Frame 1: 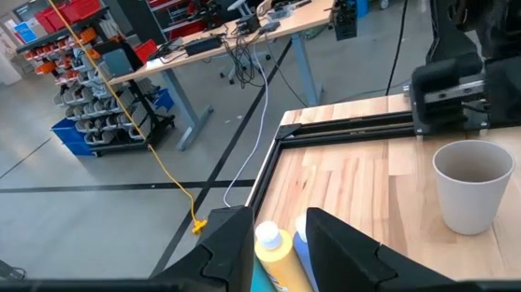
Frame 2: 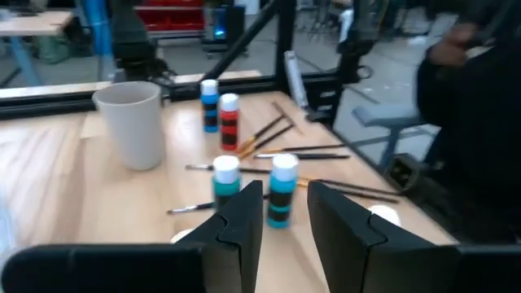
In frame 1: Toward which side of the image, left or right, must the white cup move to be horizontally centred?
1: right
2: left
2

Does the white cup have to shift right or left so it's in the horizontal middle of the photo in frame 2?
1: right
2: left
1

